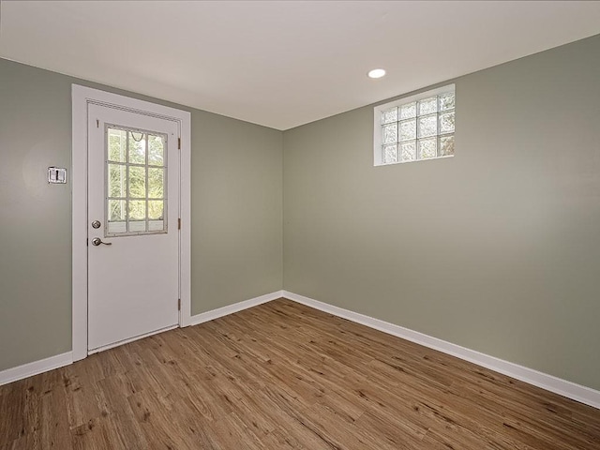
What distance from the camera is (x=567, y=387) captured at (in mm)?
1971

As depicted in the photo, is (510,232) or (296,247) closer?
(510,232)

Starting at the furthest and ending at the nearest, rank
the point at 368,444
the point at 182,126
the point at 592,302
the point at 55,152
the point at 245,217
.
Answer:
the point at 245,217
the point at 182,126
the point at 55,152
the point at 592,302
the point at 368,444

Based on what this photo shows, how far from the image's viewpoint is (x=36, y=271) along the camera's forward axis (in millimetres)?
2250

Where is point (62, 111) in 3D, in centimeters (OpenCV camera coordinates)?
(-198, -95, 234)

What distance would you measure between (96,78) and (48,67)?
1.02ft

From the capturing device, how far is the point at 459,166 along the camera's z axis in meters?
2.45

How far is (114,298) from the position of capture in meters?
2.66

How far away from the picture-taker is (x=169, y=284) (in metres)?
3.03

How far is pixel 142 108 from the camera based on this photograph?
9.08 feet

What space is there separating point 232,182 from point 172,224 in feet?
2.91

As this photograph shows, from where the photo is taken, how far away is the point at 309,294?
382cm

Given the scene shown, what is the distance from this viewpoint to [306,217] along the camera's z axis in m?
3.82

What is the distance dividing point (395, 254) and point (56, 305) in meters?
3.10

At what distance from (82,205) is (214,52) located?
5.66 feet

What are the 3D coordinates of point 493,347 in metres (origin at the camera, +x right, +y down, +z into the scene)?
(1.59, 1.00, 2.31)

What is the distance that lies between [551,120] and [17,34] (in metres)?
3.67

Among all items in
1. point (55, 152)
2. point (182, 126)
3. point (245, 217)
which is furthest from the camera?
point (245, 217)

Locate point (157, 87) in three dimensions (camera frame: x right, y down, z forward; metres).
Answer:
(-1.33, -1.28, 2.62)

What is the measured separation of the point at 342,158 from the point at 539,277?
2152 mm

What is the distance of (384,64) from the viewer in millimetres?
2209

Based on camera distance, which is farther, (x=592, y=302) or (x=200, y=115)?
(x=200, y=115)
